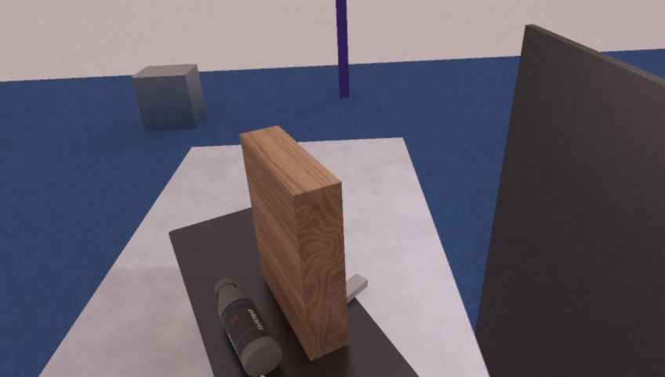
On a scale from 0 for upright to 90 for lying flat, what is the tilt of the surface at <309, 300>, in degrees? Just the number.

0

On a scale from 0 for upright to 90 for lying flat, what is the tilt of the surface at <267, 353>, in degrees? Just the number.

0

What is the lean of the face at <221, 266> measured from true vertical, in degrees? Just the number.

90

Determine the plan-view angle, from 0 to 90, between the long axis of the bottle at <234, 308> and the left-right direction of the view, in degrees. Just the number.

60

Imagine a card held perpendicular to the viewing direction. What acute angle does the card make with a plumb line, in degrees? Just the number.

30

